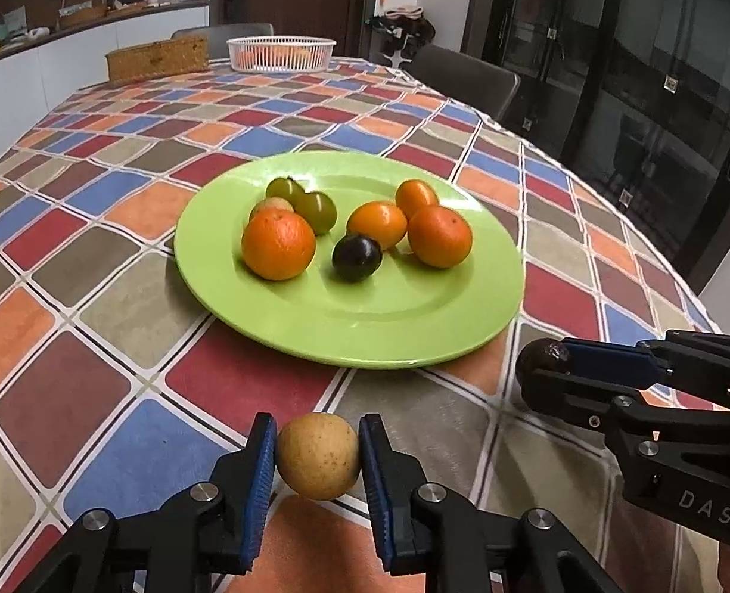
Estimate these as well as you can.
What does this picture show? It shows two grippers holding small round objects near a green plate of fruit on a table with a multicolored checked tablecloth.
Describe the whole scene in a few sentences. A green plate holding small orange, green and dark round fruits sits on a table covered with a colorful checked cloth. In front of it, a black gripper with blue pads holds a tan round object, and another gripper on the right holds a dark round one. A wicker basket and a white plastic basket are at the far end of the table, with a chair and dark glass doors behind.
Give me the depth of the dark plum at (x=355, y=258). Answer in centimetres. 19.6 centimetres.
